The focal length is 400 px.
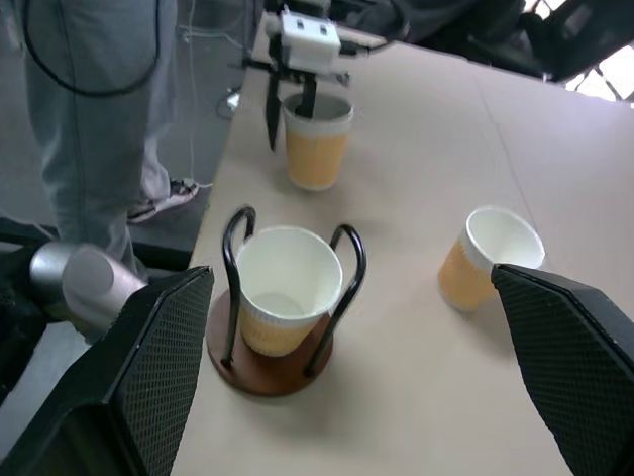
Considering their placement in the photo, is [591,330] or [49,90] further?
[49,90]

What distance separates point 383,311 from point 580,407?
304 mm

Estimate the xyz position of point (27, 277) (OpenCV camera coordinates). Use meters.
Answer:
(-0.296, 0.040, 0.400)

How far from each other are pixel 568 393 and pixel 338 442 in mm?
255

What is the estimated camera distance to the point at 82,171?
0.742 meters

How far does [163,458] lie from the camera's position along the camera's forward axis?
69mm

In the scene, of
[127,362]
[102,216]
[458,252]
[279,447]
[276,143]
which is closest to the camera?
[127,362]

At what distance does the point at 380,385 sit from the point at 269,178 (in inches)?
9.61

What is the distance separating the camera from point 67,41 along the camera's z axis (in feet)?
1.873

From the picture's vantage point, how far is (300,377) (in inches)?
12.14

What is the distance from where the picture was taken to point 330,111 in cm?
42.3

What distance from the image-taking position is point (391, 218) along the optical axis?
446mm

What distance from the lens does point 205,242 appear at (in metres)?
0.373

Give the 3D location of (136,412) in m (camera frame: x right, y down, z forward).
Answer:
(-0.028, 0.027, 0.061)

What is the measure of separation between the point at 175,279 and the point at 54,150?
78.1cm

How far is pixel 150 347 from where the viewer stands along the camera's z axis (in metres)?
0.067

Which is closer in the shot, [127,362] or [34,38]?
[127,362]

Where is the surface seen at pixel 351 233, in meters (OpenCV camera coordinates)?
(0.023, -0.003, 0.260)

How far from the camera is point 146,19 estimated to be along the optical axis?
2.036 ft

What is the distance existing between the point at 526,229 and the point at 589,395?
332 millimetres

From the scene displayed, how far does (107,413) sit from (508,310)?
0.284ft

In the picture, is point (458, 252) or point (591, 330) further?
point (458, 252)

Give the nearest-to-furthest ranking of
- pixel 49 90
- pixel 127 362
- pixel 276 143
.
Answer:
pixel 127 362
pixel 276 143
pixel 49 90
